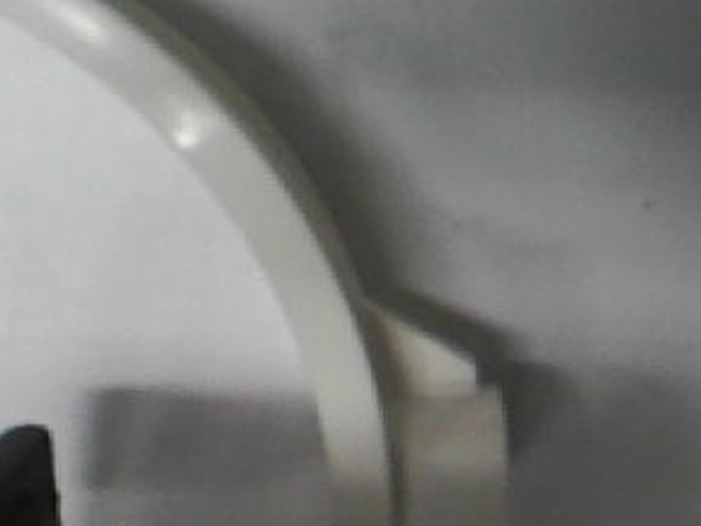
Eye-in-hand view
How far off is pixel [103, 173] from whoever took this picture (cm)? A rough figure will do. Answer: Somewhere near 13 cm.
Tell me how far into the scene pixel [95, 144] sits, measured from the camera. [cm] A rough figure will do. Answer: Around 13 cm.
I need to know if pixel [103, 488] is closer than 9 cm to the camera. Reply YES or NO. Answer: NO.
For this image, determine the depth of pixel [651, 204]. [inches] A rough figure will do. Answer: It's roughly 5 in from the lens.
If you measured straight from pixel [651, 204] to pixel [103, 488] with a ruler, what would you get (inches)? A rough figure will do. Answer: approx 3 in
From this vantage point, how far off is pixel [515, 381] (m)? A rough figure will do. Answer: I'd say 0.14 m.
